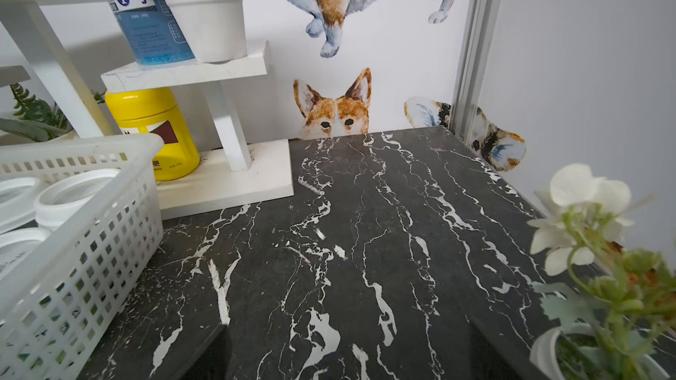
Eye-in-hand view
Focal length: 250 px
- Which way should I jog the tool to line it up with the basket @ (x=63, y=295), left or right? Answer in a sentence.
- Relative to my fingers, the basket is on my left.
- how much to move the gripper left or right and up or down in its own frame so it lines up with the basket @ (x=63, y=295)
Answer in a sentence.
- In gripper coordinates, pointing the fingers straight at the basket @ (x=63, y=295) calls for a shift of 18 cm to the left and 3 cm down.
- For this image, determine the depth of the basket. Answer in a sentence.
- The distance between the lens and the basket is 15 cm.
